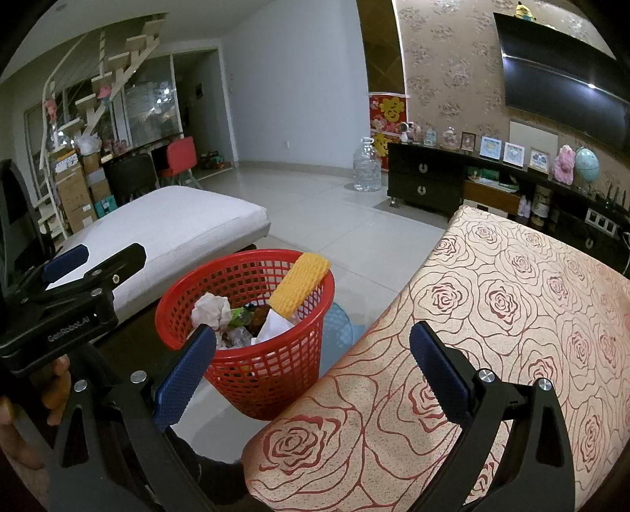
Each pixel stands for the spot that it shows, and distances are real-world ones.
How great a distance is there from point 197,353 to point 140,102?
3.724 meters

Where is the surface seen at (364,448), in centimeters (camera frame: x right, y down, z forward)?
(4.6, 16.7, 16.5)

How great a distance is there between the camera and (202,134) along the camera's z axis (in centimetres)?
380.3

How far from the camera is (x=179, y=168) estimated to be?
6.474 ft

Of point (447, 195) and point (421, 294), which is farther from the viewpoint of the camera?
point (447, 195)

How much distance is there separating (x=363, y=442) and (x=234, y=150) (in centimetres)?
395.1

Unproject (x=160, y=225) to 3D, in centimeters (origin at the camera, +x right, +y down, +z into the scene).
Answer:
(-41.4, -9.5, 56.2)

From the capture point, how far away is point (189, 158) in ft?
6.787

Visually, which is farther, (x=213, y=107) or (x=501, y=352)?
(x=213, y=107)

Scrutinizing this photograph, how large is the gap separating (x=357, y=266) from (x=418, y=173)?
0.730 metres

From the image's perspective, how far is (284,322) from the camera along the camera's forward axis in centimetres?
25.3

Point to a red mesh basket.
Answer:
(268, 378)

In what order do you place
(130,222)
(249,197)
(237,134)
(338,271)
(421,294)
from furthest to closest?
(237,134)
(249,197)
(338,271)
(130,222)
(421,294)

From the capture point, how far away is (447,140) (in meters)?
1.146

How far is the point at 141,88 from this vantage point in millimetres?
2017

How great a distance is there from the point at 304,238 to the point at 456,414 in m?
1.297

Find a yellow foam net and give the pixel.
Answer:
[301, 284]

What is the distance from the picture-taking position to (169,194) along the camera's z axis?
32.64 inches

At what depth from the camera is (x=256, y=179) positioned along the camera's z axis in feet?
8.519

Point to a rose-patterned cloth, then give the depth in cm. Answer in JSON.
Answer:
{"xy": [492, 335], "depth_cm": 23.9}
